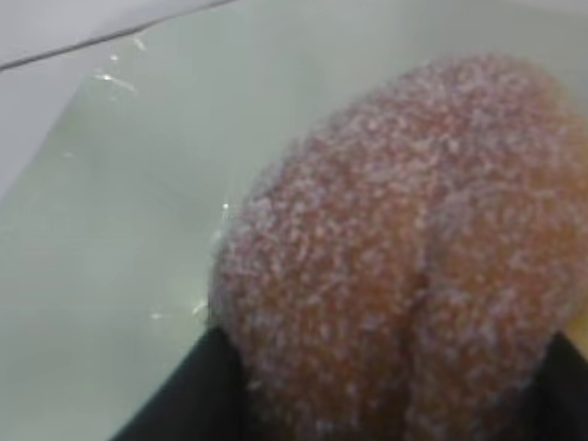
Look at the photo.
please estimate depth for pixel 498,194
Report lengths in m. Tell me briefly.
Pixel 498,194 has a depth from the camera of 0.106 meters.
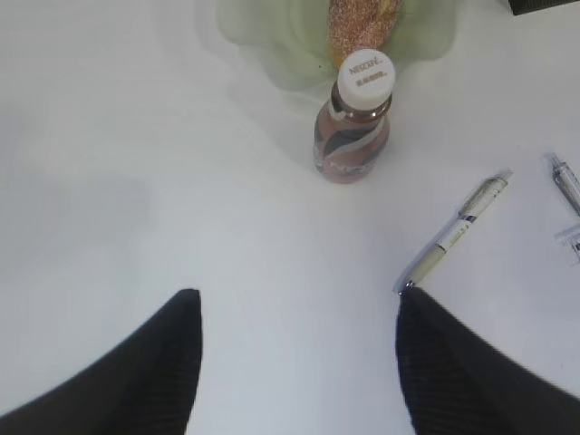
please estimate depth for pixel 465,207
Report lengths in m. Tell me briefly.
Pixel 465,207 has a depth from the camera of 0.394 meters.
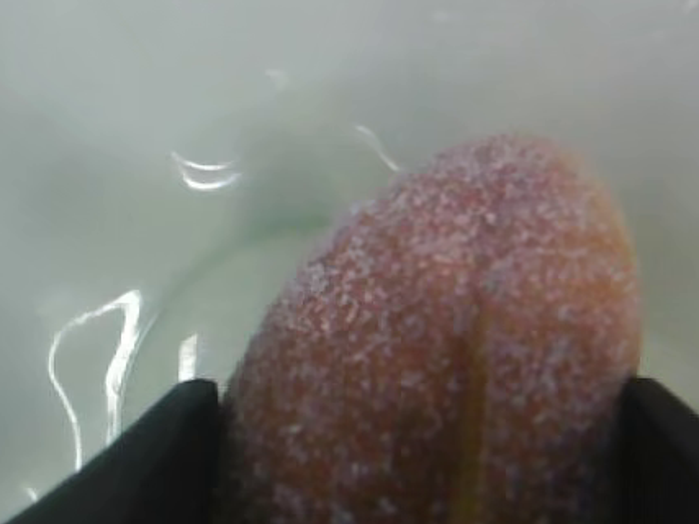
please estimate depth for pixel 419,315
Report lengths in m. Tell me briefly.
Pixel 419,315 has a depth from the camera of 0.100 meters.
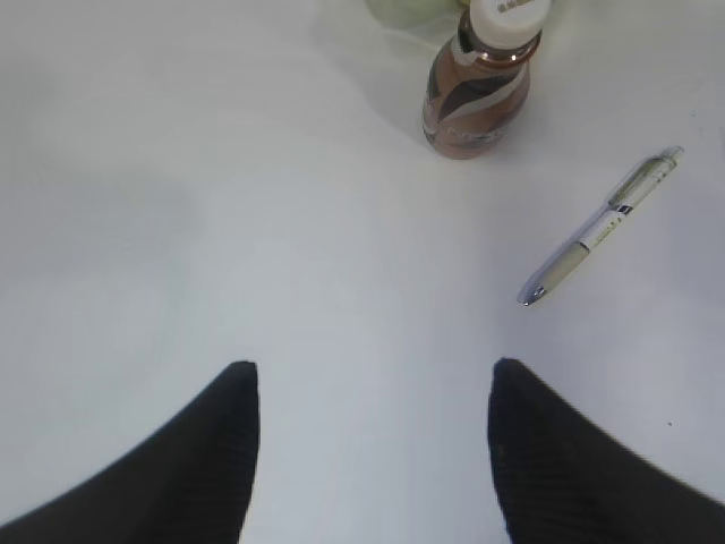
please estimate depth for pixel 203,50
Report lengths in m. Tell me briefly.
Pixel 203,50 has a depth from the camera of 0.402 meters.
